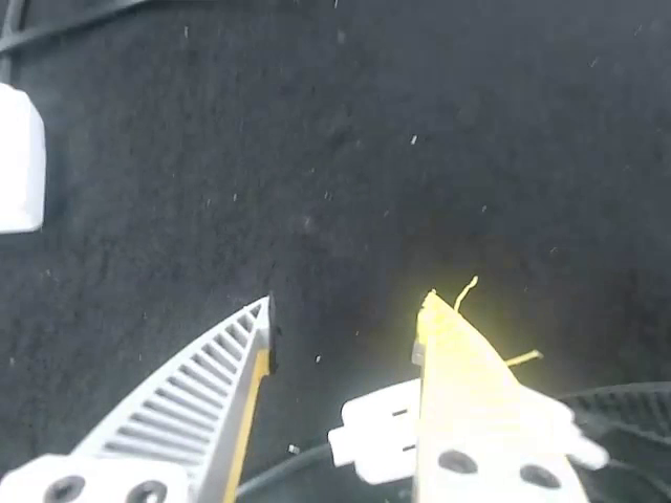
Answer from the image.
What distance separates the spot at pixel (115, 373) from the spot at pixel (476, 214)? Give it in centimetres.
17.1 cm

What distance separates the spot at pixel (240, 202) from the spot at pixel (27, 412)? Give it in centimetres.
11.0 cm

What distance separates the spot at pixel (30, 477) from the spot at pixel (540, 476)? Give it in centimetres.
7.6 cm

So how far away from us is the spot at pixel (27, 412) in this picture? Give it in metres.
0.166 m

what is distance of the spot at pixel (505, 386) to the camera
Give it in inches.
3.7 in

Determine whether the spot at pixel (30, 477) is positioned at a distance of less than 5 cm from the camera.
No

